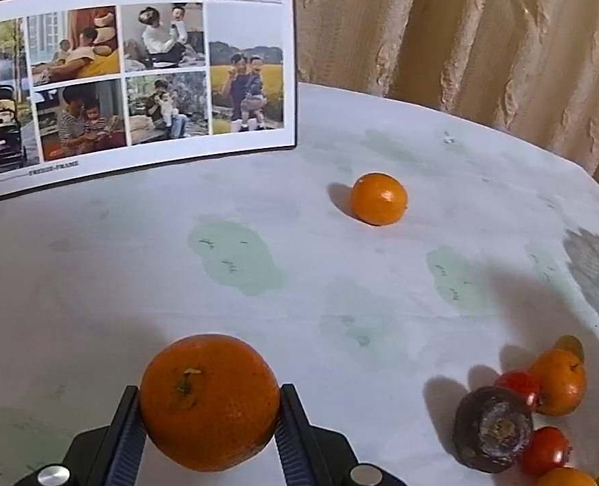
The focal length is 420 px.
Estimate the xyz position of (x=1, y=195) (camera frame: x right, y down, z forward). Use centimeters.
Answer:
(-20.1, -3.9, 23.2)

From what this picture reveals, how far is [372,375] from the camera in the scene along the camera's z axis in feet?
0.648

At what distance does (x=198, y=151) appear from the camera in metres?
0.313

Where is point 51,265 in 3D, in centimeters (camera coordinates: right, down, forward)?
(-13.6, 1.0, 20.1)

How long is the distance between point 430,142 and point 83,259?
1.285ft

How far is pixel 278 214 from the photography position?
11.12 inches

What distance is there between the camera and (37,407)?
139 millimetres

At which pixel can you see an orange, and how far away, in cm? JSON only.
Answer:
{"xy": [210, 410], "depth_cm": 9.3}

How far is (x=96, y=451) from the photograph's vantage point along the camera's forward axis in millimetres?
73

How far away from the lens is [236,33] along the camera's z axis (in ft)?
0.969

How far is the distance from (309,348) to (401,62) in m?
0.683

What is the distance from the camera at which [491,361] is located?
0.225 m

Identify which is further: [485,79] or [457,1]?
[485,79]

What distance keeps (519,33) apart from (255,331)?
756 millimetres

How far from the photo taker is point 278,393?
106mm

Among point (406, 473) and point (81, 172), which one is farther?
point (81, 172)

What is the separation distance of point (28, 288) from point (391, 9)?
23.43 inches
